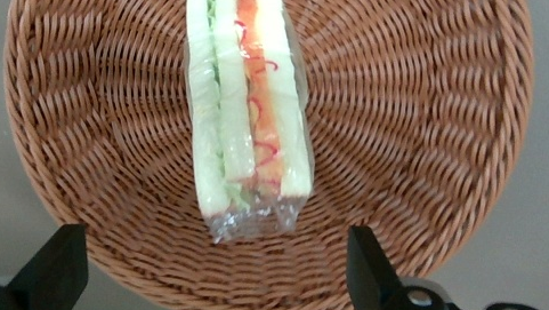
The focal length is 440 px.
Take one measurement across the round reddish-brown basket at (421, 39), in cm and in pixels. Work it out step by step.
Real span ≈ 29.0 cm
Edge pixels: (5, 68), (532, 68)
Span in the image = 532 - 5 = 527 px
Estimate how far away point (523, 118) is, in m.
0.240
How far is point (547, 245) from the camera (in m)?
0.317
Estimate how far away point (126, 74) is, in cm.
28.9
